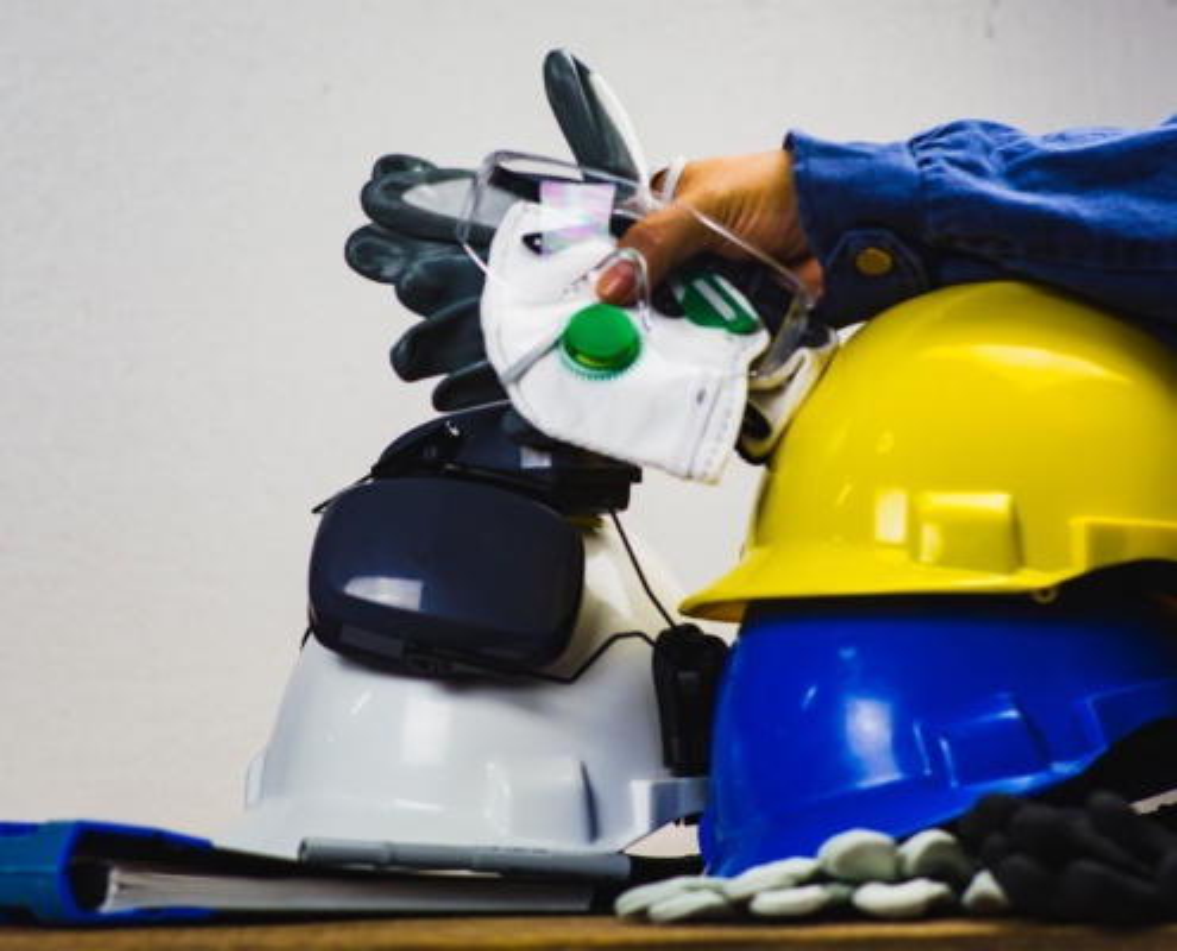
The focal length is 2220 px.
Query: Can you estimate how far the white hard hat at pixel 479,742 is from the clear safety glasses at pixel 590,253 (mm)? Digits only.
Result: 215
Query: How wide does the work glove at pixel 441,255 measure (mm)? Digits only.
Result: 143
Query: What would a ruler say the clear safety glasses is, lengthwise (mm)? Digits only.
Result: 156
